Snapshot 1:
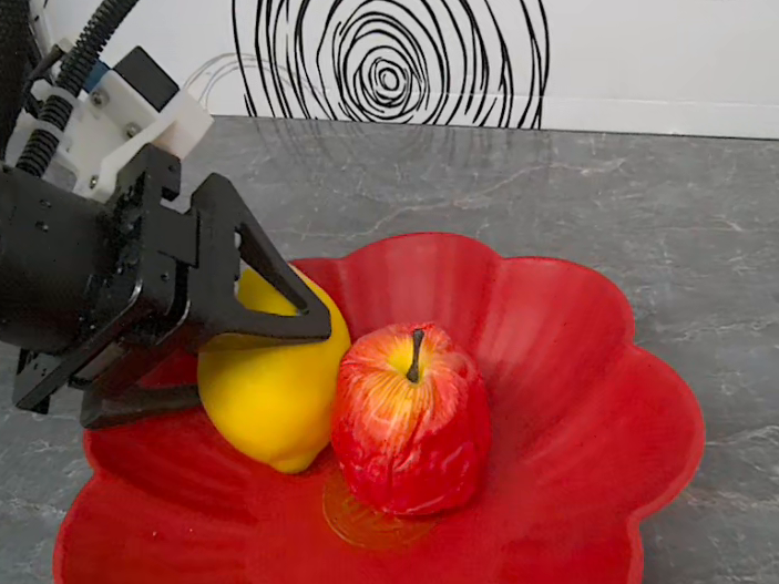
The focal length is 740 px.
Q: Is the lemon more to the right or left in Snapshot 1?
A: left
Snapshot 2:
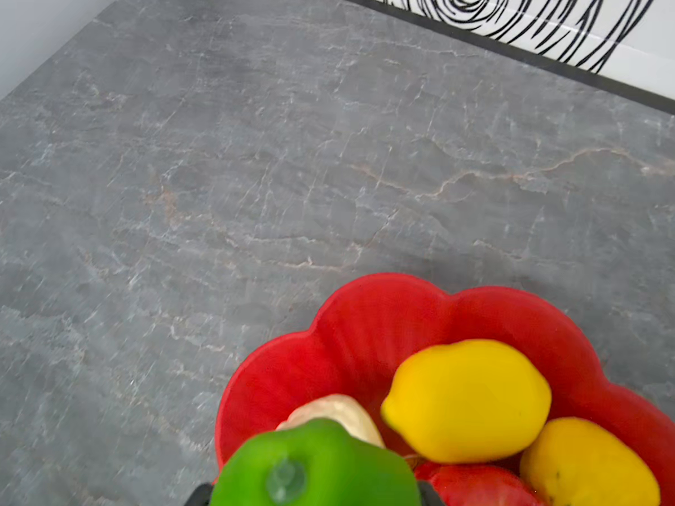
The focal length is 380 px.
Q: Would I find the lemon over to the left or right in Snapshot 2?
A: right
